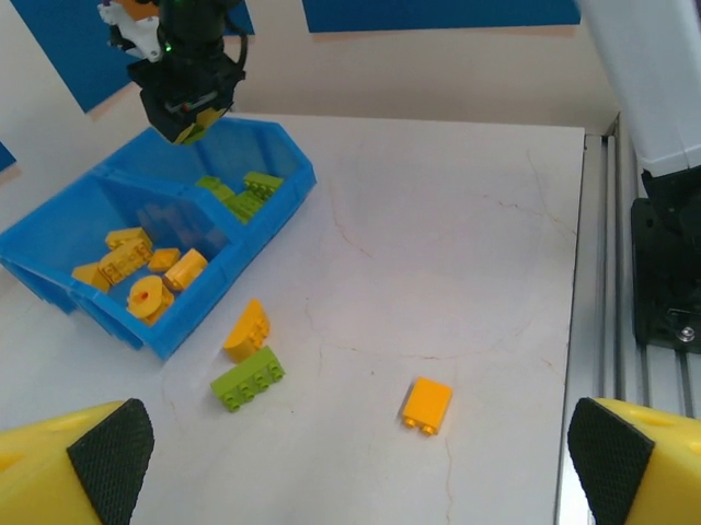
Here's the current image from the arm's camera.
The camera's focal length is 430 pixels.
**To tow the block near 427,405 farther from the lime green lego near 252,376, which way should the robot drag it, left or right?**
Right.

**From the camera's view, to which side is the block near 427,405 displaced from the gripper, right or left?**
Right.

